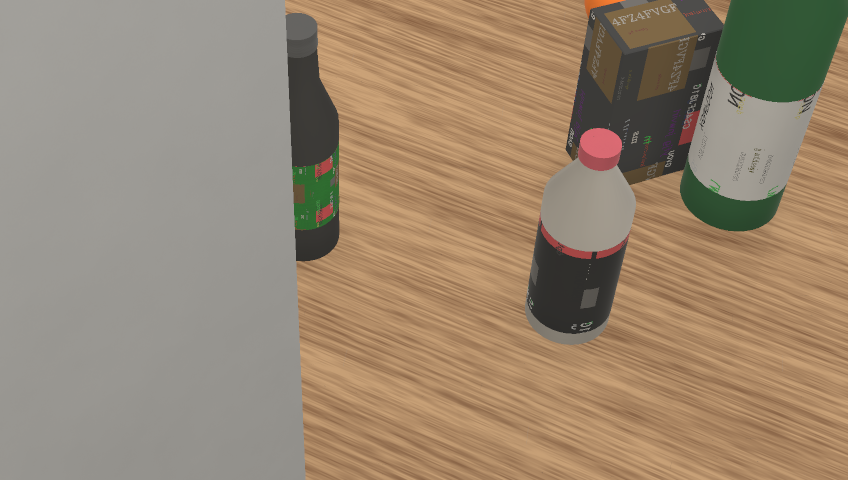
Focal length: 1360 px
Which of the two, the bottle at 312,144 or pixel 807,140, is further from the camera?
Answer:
pixel 807,140
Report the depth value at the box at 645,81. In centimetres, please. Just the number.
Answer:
110.9
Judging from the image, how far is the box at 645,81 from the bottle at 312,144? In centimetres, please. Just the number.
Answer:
28.2
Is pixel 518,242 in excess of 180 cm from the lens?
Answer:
no
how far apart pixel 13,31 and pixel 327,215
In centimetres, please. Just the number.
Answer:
61.5
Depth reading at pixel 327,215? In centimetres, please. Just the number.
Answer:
110.7
